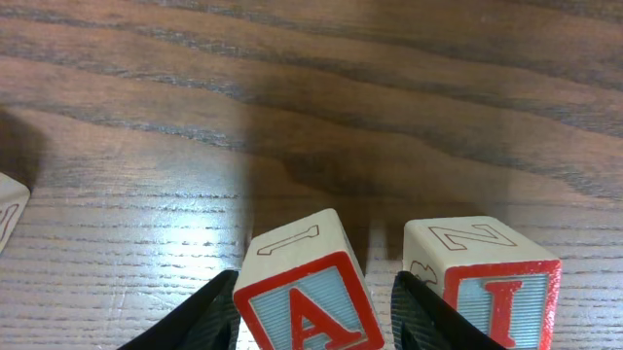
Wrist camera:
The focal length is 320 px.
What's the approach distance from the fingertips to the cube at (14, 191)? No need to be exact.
9 millimetres
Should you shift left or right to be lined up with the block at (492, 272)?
right
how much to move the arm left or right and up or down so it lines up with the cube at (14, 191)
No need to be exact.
left by 87 millimetres, up by 28 millimetres
